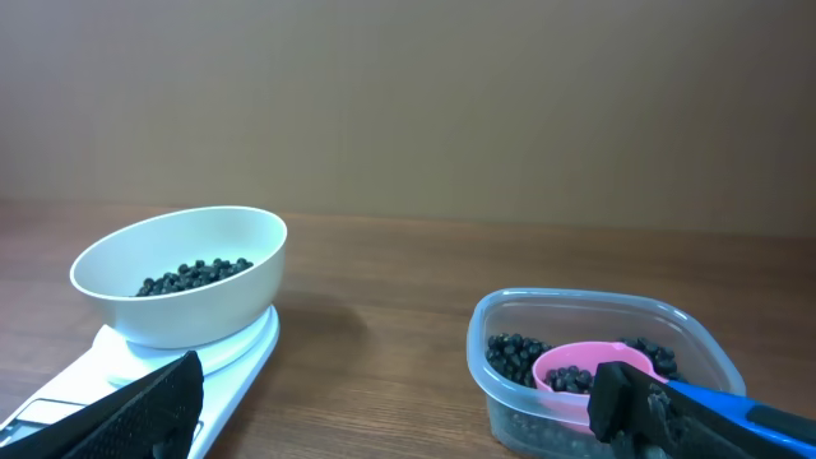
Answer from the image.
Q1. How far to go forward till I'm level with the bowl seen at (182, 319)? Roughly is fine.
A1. 0.17m.

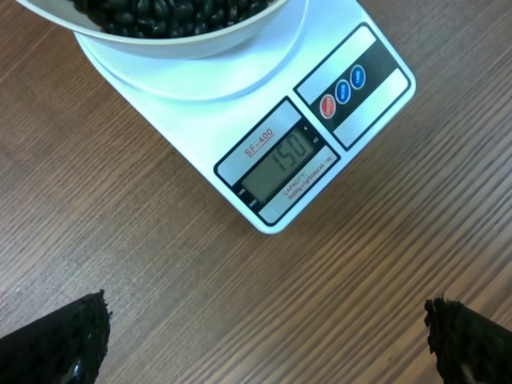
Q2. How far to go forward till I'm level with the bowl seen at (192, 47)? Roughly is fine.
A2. 0.08m.

